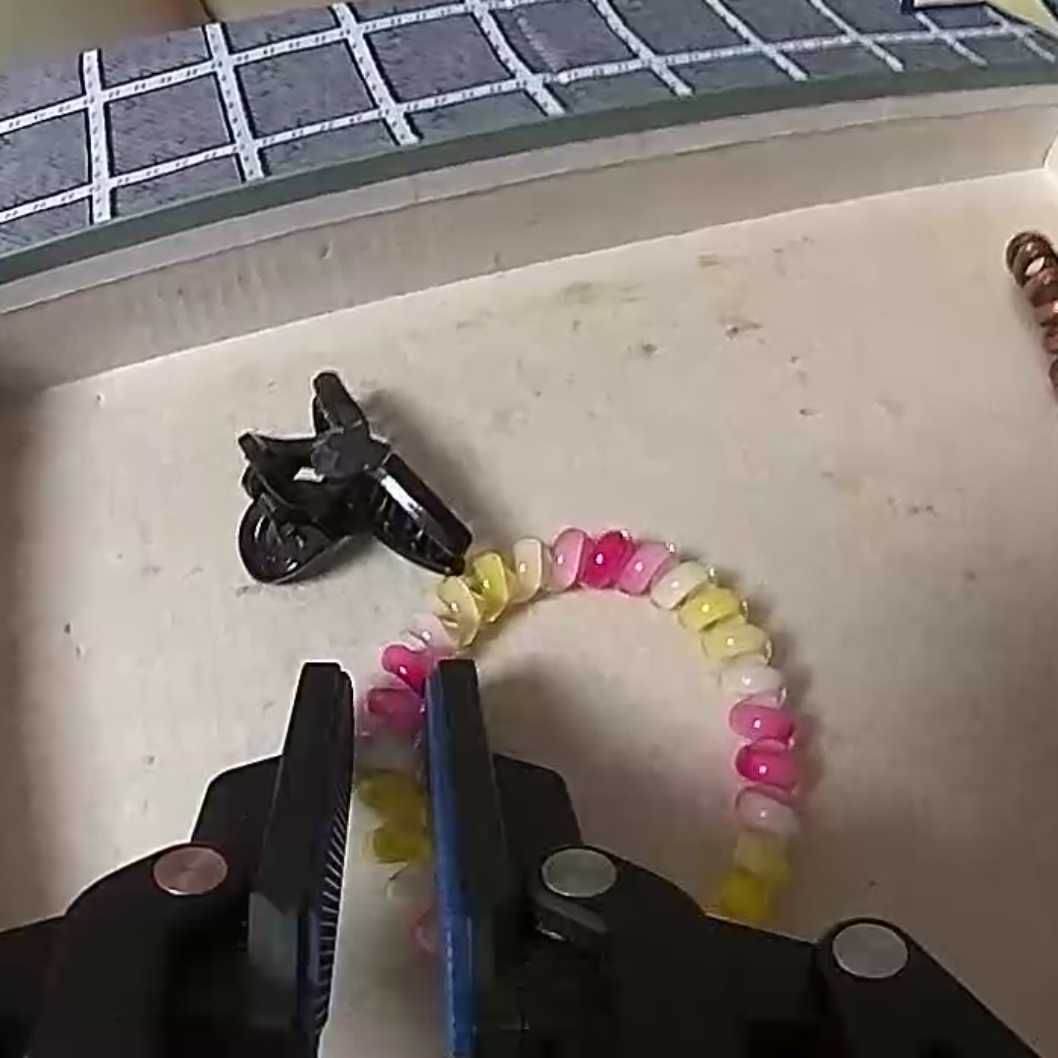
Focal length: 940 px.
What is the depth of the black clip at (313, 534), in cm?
15.1
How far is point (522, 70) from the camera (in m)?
0.24
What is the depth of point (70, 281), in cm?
16.3
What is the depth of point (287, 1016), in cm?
6.7
